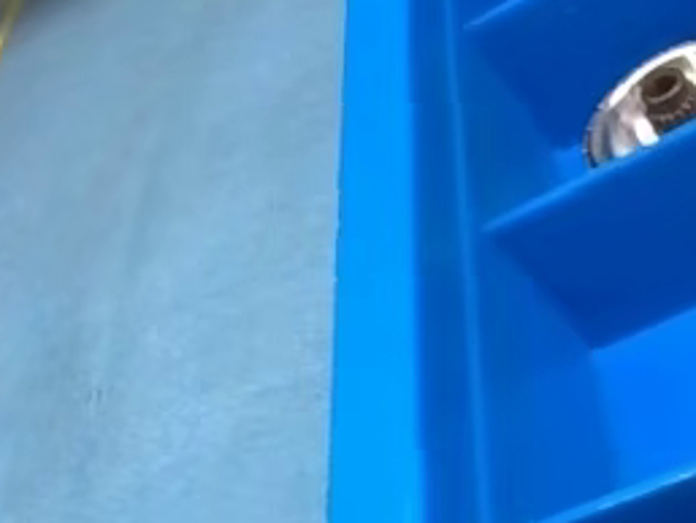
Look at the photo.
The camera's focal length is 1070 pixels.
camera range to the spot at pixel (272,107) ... 35 cm
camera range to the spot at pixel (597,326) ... 18 cm
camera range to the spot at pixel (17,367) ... 34 cm
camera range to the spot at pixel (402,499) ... 12 cm
